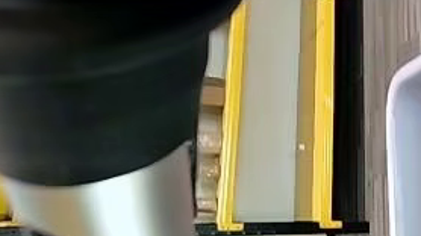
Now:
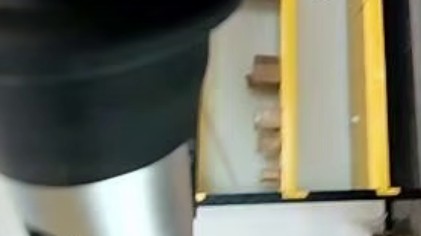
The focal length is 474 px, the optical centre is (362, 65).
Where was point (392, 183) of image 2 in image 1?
[334, 216]
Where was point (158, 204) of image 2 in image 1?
on the gripper
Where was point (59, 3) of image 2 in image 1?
on the gripper
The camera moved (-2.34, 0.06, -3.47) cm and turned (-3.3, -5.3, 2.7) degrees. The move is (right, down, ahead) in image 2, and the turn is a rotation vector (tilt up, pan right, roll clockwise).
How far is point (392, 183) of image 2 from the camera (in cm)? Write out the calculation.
Same point in image 1: (334, 216)
Lens distortion: small
With the camera's turn undone = (334, 216) rotated by (3.3, 5.3, -2.7) degrees = (384, 186)
Disparity in x = 384 - 392 = -8 px, too small to triangulate
Depth ≈ 165.5 cm
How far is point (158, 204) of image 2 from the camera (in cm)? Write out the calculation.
Same point in image 1: it moves with the camera, so can't triangulate
Depth ≈ 10.1 cm
